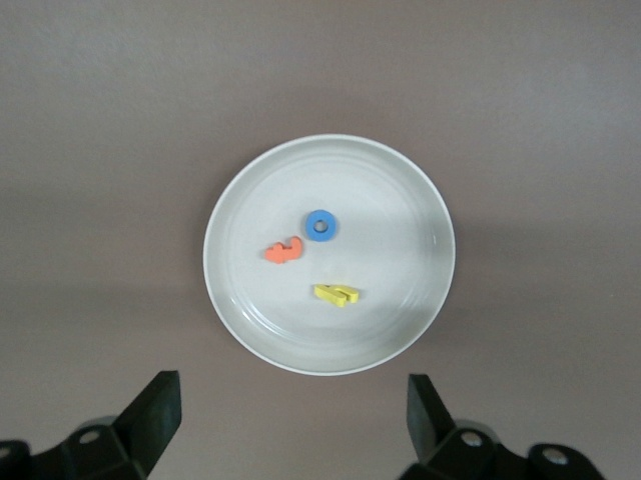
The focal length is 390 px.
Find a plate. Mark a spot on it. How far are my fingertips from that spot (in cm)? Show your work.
Where the fingertips would meet: at (297, 382), depth ≈ 16.4 cm
Plate: at (380, 190), depth ≈ 30.9 cm
Forward = object depth - fingertip depth = 30.9 - 16.4 = 14.5 cm
Right of the fingertips ≈ 5.6 cm
Down from the fingertips ≈ -10.0 cm
Straight-line distance = √(forward² + right² + down²) = √(14.5² + 5.6² + (-10.0)²) = 18.5 cm
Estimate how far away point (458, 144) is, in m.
0.312
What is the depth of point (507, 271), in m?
0.342
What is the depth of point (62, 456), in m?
0.100
